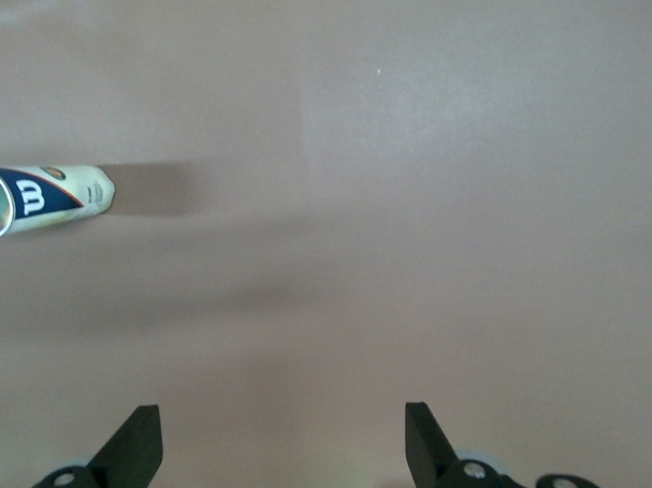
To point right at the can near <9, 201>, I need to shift 309 mm to the left and 89 mm up.
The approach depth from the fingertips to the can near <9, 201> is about 291 mm.
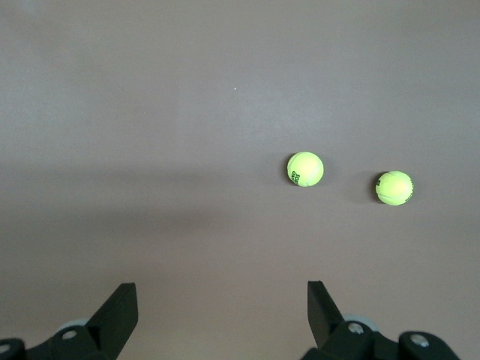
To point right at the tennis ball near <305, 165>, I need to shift 135 mm to the right and 44 mm up.
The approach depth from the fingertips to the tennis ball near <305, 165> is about 393 mm.
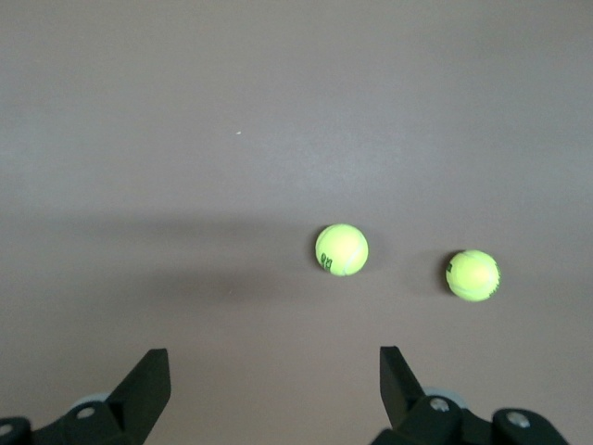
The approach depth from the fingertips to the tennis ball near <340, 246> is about 297 mm.
